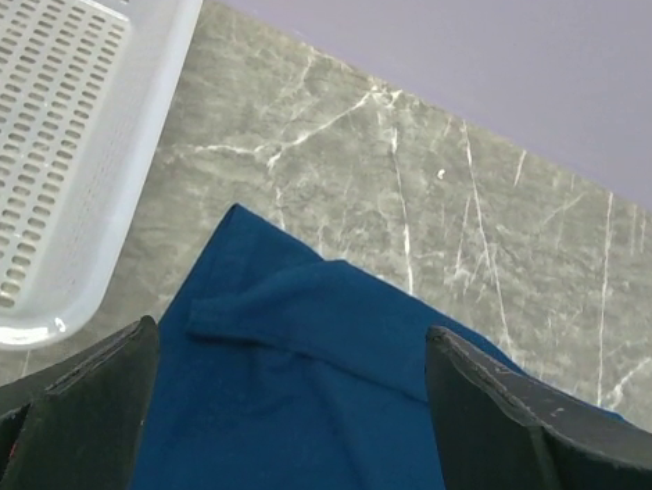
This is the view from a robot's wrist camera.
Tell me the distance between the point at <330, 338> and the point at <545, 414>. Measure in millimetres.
It's about 335 mm.
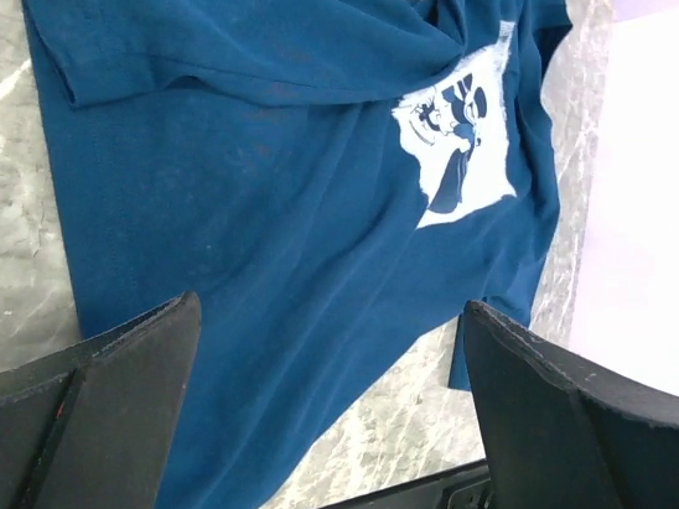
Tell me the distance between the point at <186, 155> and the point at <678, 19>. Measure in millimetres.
It's about 877 mm.
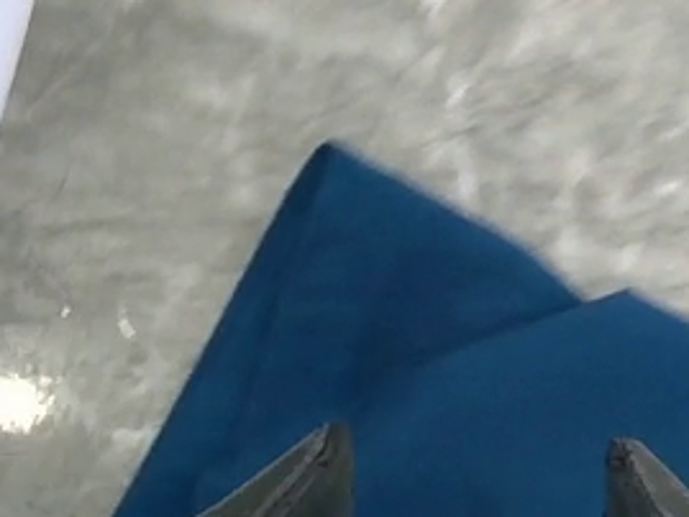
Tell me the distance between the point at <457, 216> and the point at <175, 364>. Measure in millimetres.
It's about 86 mm.
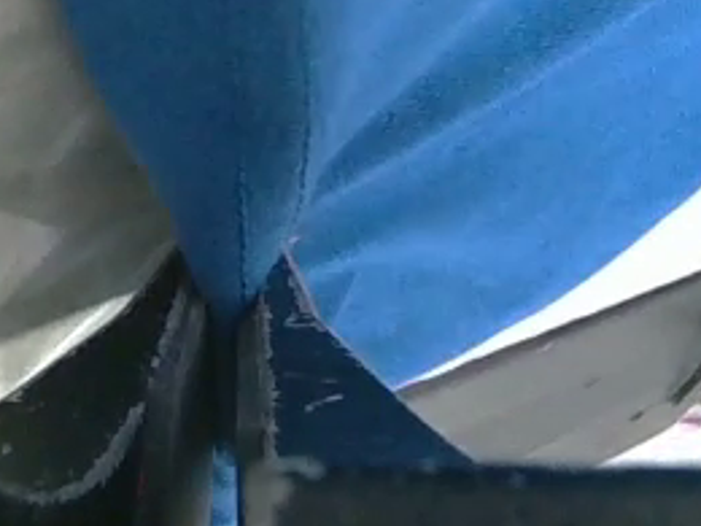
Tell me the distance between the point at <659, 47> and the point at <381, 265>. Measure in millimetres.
It's about 64 mm.
